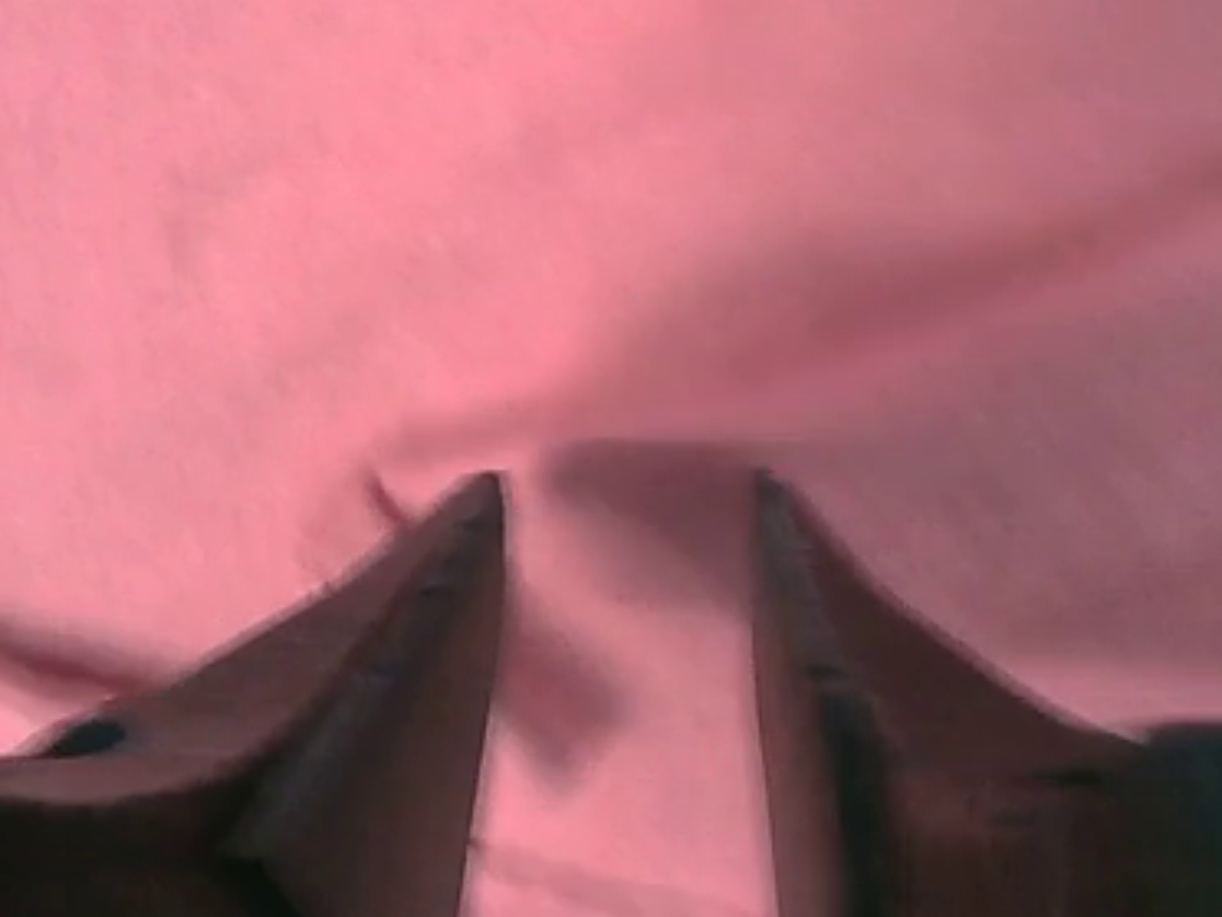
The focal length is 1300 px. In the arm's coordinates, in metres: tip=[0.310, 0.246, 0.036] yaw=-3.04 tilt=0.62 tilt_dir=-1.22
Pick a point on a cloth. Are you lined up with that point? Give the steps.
Cloth: at (1033, 60)
Going straight down, the gripper lands at: (660, 448)
Offset right in the picture ≈ 0.044 m
Offset up in the picture ≈ 0.050 m
Picture right, in the arm's axes = (cos(yaw), sin(yaw)) = (cos(-3.04), sin(-3.04)) = (-0.995, -0.101)
Picture up, in the arm's axes = (-sin(yaw), cos(yaw)) = (0.101, -0.995)
Move = offset right * picture right + offset up * picture up = 0.044 * (-0.995, -0.101) + 0.050 * (0.101, -0.995) = (-0.039, -0.054) m
Goal = tip + move = (0.310, 0.246) + (-0.039, -0.054) = (0.271, 0.192) m
Distance to move = sqrt((-0.039)^2 + (-0.054)^2) = 0.067 m
Lined up (within 0.02 m)? 0.067 >= 0.02, so no
